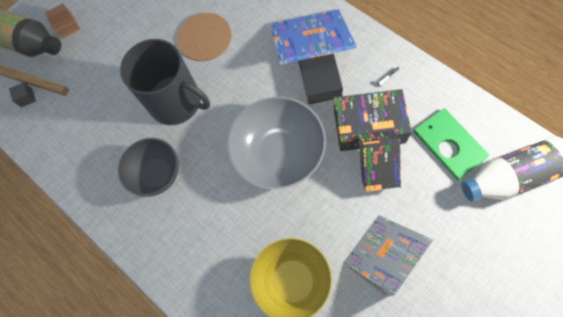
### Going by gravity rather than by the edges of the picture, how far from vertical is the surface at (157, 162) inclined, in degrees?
87°

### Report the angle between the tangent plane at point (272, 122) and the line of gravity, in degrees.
54°

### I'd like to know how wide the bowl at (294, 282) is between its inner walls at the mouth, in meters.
0.104 meters

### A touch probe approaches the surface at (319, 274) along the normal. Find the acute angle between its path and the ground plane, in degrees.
30°

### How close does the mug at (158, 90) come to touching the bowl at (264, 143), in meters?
0.045 meters

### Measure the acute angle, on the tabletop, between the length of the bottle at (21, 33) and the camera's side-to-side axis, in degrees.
22°

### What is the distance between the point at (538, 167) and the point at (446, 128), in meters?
0.135 meters

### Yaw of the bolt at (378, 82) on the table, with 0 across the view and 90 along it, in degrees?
40°

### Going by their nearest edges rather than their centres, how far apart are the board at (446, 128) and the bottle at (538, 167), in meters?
0.009 meters

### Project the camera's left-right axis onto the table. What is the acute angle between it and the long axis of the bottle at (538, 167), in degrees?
20°

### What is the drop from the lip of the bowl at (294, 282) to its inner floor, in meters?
0.042 meters

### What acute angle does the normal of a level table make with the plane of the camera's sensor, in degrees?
71°

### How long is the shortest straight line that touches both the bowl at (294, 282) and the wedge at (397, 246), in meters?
0.042 meters

